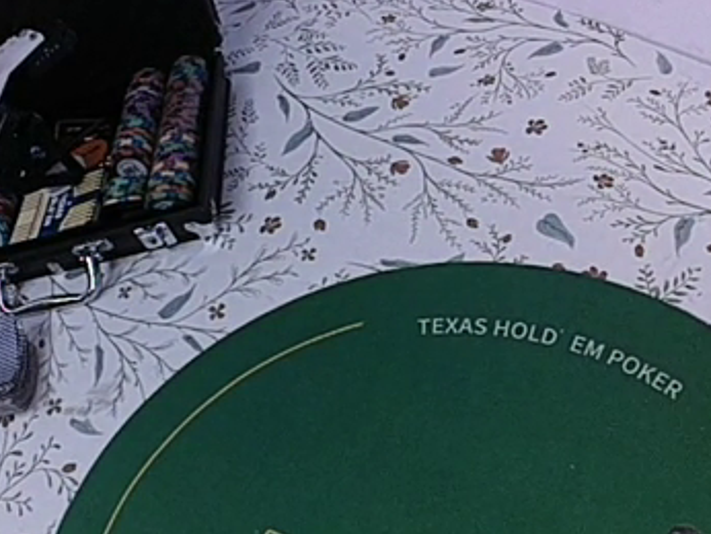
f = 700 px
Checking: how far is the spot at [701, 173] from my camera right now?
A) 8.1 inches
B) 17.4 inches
B

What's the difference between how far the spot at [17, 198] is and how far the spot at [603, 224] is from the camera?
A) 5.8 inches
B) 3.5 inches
A

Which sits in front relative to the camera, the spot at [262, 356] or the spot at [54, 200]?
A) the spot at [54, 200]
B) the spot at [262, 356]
B

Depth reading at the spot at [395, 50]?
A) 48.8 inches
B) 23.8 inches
B

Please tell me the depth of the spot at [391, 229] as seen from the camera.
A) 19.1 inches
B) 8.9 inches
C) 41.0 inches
A

